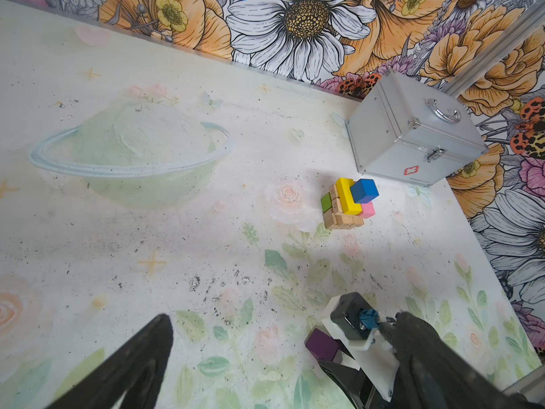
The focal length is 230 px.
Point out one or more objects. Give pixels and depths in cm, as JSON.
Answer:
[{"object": "blue block", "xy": [364, 190], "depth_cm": 36.7}, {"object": "purple block", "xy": [321, 348], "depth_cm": 32.0}]

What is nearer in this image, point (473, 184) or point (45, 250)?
point (45, 250)

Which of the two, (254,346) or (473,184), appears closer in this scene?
(254,346)

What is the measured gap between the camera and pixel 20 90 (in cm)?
34.6

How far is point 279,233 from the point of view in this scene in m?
0.40

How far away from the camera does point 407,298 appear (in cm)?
43.6

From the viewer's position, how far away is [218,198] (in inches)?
15.09

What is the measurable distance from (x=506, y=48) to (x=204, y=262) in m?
0.94

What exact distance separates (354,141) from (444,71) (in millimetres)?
423

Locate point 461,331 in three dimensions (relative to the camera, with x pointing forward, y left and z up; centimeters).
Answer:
(44.8, -37.9, -23.8)

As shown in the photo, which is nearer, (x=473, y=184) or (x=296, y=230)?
(x=296, y=230)

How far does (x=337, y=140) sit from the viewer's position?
1.848 ft

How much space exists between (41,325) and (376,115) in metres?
0.61

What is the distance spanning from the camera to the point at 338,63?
614mm

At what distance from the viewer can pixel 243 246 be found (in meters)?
0.36

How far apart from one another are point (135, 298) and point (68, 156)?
208 mm

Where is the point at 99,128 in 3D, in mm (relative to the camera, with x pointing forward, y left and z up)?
(362, 262, 108)

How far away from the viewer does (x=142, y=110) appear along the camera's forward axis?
0.40 metres
